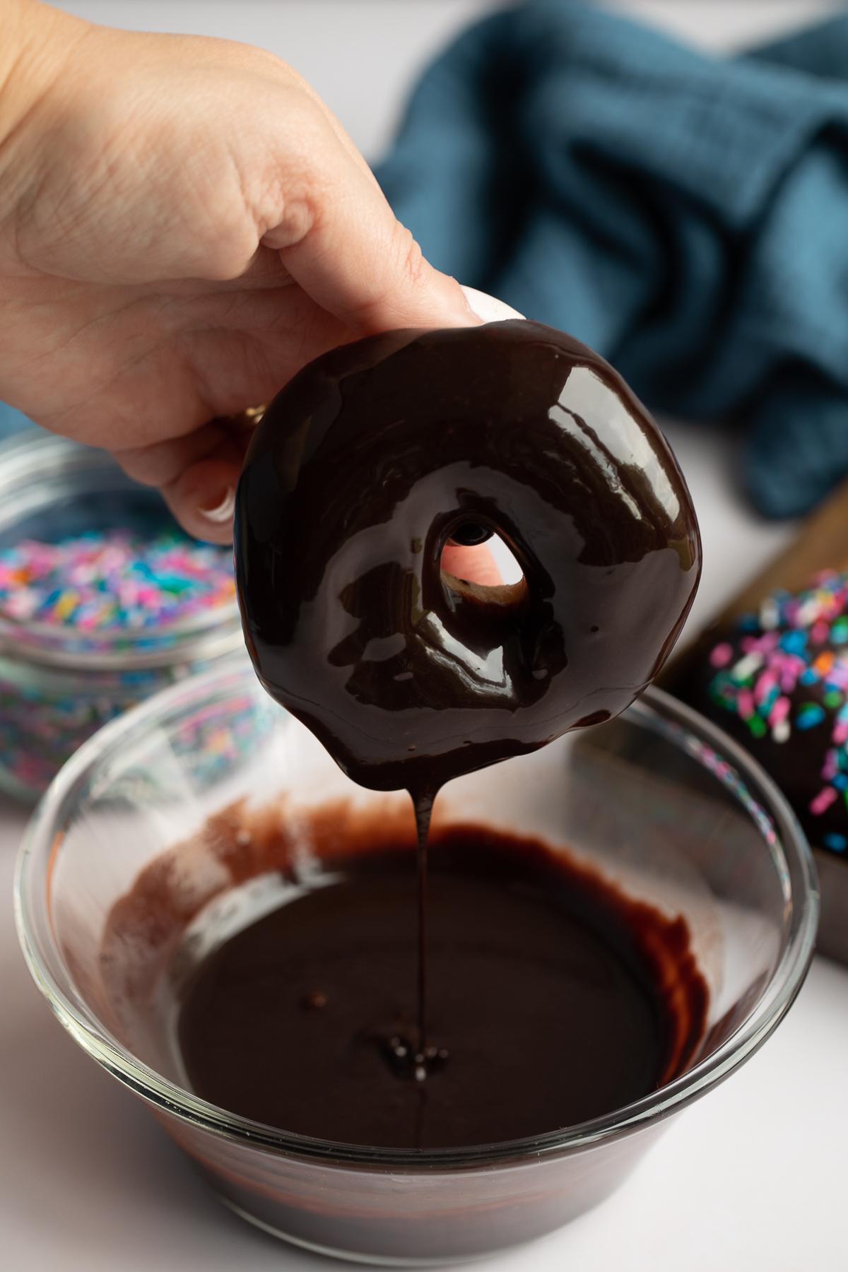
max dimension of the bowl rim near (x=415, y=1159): 15.0 cm
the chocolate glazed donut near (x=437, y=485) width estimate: 8.2 cm
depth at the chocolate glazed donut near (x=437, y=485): 32.9 cm
